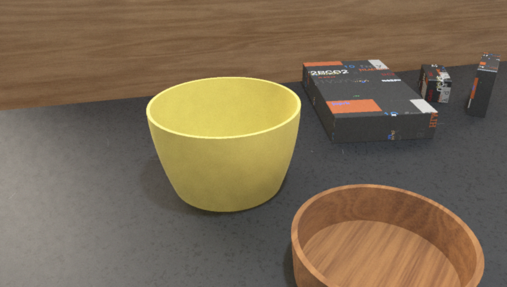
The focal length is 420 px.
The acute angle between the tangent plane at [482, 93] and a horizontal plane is 90°.
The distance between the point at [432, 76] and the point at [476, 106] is 8.0 centimeters.
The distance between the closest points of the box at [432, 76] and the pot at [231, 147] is 27.5 centimeters.
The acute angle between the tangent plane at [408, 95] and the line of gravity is 90°.
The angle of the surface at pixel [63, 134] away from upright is 90°.
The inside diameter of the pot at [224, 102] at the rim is 14.4 centimeters.
